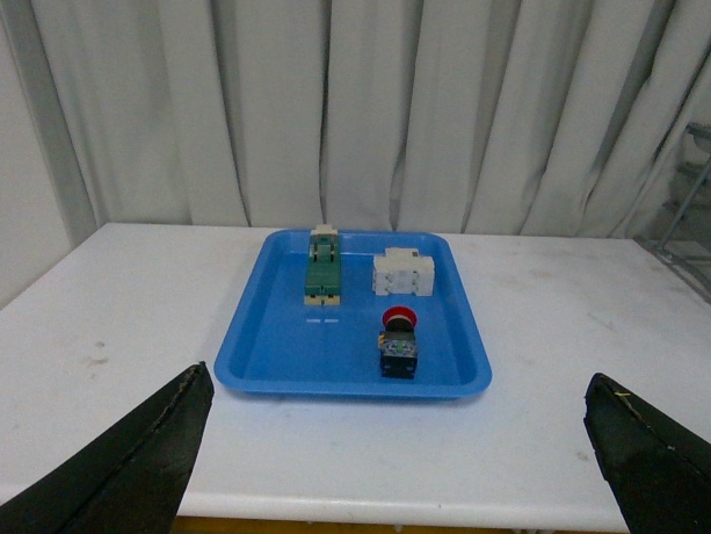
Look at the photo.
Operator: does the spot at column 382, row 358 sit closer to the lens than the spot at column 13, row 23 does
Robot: yes
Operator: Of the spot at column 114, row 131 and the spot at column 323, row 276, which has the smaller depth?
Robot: the spot at column 323, row 276
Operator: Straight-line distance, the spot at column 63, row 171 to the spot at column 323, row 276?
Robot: about 42.7 cm
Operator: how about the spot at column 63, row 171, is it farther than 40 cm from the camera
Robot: yes
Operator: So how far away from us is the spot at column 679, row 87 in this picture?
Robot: about 61.2 cm
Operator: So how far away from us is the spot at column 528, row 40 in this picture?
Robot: about 59.6 cm
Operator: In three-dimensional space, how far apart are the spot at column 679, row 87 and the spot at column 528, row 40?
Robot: about 21.2 cm
